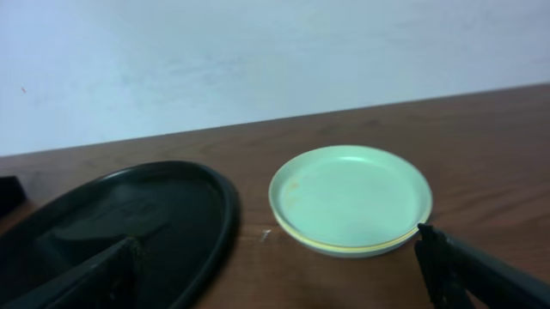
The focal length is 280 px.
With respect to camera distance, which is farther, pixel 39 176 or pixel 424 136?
pixel 39 176

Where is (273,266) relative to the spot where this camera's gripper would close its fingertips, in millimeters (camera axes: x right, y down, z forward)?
(1, 85, 200)

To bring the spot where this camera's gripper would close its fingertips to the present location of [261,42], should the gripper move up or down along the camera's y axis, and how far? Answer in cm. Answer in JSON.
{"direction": "up", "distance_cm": 25.3}

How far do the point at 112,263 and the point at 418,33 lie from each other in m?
0.60

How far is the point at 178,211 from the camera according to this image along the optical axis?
40.0cm

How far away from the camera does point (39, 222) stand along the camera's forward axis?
0.43 metres

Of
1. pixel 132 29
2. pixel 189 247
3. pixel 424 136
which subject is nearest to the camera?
pixel 189 247

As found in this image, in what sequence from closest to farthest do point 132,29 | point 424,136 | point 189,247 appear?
point 189,247, point 424,136, point 132,29

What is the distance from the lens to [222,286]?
285 millimetres

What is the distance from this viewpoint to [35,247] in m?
0.39

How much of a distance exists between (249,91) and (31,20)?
463mm

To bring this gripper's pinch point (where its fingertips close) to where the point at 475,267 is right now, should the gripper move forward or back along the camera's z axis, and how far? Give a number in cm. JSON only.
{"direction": "back", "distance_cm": 2.6}

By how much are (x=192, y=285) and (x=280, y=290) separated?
8.8cm

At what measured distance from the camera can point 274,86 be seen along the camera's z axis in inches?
23.20

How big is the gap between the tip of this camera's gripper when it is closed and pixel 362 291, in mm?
199

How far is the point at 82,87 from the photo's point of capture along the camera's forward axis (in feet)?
2.07

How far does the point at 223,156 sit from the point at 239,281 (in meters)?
0.27

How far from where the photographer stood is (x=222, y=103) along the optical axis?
0.62 meters

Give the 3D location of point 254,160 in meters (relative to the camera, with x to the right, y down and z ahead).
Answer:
(-0.031, 0.012, 0.492)

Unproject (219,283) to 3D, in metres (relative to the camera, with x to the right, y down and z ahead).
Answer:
(-0.055, 0.135, 0.288)

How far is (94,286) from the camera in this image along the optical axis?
72mm

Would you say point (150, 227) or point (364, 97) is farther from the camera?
point (364, 97)

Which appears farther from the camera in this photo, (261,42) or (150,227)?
(261,42)

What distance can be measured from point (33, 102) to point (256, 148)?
57.5 centimetres

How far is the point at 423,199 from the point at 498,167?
0.13m

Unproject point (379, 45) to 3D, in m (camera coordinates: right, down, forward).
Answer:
(0.205, -0.208, 0.532)

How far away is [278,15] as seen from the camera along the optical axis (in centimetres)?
52.0
